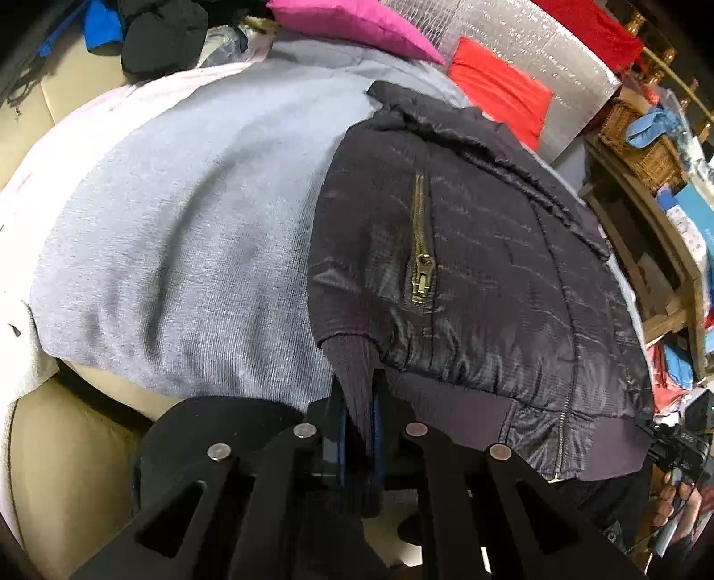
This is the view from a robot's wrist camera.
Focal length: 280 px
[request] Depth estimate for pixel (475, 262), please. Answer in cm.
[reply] 18.9 cm
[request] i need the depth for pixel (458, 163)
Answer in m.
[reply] 0.277 m
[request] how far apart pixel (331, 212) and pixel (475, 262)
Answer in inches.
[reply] 4.3 in
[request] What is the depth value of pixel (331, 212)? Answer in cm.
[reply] 16.9 cm
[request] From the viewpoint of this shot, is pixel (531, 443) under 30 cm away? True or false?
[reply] True
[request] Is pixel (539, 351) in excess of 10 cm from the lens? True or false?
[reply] True
